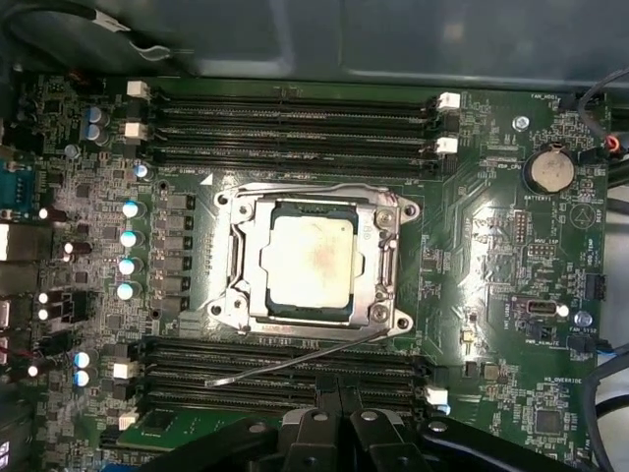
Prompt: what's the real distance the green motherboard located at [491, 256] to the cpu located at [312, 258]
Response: Just about 3.5 inches.

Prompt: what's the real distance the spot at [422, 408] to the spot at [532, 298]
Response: Just about 3.0 inches.

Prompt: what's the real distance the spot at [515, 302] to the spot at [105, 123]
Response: Just about 8.9 inches.

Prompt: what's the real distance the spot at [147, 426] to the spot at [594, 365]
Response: Just about 8.5 inches.

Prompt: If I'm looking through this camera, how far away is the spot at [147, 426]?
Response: 7.0 inches or so.

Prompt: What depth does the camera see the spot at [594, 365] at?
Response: Maybe 7.5 inches.

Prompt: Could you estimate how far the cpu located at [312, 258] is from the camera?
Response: It's 7.4 inches away.

